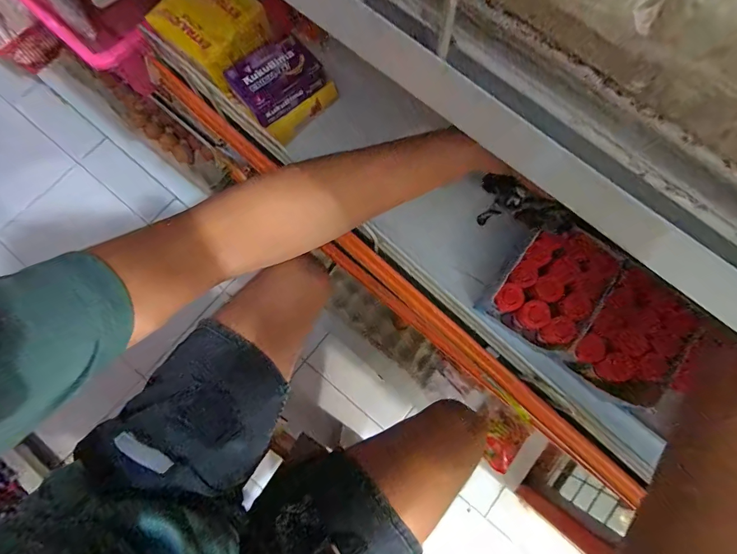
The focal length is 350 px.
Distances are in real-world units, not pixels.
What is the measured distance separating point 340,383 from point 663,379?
2.411 ft

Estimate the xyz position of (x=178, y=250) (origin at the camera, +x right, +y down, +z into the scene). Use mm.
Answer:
(-134, -18, 248)

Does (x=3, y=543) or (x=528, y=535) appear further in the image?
(x=528, y=535)

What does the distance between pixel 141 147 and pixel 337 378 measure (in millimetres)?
1020

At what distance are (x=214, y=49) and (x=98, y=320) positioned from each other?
282mm

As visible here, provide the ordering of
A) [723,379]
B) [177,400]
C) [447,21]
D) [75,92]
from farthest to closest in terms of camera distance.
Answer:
1. [75,92]
2. [177,400]
3. [723,379]
4. [447,21]

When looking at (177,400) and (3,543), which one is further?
(177,400)

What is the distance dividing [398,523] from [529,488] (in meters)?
0.599

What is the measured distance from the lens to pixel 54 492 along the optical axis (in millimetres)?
352

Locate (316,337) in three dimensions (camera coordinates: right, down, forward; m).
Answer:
(-0.141, 0.164, 0.951)

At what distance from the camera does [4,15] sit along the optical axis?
86.4 cm

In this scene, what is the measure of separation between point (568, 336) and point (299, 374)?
0.754 metres

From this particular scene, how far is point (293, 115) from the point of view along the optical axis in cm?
38.2

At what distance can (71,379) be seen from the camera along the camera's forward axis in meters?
0.208

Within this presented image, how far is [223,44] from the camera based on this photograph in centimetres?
34.4

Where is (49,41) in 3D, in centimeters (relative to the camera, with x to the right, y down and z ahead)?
(-84.4, -62.3, 92.5)

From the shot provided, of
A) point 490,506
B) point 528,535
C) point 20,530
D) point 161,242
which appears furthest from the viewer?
point 490,506

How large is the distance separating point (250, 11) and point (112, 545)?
0.535 meters

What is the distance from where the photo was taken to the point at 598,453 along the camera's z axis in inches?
12.92

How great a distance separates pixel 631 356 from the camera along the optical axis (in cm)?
29.9

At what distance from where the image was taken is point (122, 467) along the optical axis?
0.381m

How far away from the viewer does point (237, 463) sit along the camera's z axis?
427mm
